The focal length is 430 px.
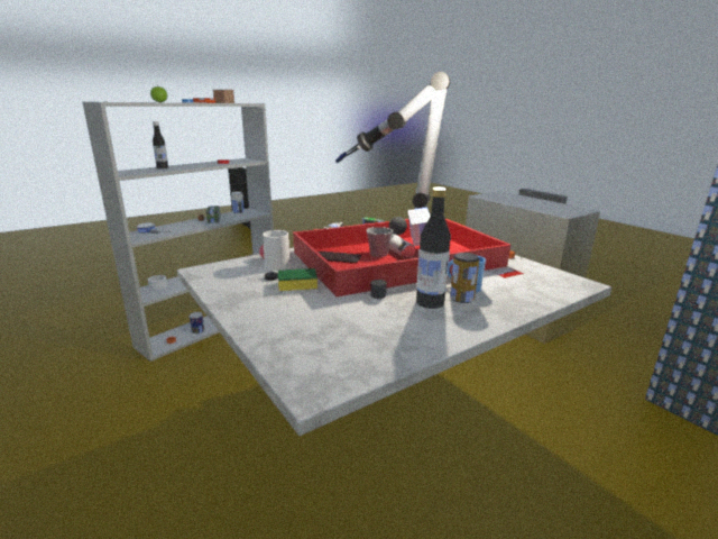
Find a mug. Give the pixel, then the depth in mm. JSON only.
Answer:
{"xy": [276, 249], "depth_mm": 1311}

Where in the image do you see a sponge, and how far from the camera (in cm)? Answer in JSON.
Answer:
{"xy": [297, 280], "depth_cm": 118.4}

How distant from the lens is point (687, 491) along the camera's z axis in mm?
1549

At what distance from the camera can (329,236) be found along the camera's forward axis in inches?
59.87

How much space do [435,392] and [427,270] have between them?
1180 mm

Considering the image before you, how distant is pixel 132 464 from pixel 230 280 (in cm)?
94.4

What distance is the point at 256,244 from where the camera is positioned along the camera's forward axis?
283.3 centimetres

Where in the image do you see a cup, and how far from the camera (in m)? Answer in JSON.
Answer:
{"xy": [379, 240], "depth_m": 1.420}

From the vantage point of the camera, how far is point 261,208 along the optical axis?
2685 millimetres

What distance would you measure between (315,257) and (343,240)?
297mm

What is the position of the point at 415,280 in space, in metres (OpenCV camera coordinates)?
(0.166, 0.031, 1.249)

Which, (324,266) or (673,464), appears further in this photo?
(673,464)

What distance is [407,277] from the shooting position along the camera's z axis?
1.234 metres

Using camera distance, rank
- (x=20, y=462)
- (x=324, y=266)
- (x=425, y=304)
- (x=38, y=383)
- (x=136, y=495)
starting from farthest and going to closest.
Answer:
(x=38, y=383) → (x=20, y=462) → (x=136, y=495) → (x=324, y=266) → (x=425, y=304)

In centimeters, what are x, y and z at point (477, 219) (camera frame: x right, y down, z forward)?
(75.5, -31.9, 272.2)

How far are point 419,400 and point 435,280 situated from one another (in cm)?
111.2

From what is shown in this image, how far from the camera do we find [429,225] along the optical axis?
1.040 m

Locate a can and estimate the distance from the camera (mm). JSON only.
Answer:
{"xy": [465, 277], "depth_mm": 1099}

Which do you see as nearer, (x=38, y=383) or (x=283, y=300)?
(x=283, y=300)

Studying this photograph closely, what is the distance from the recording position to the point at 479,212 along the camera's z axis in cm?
269.6

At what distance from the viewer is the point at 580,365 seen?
229.2 cm
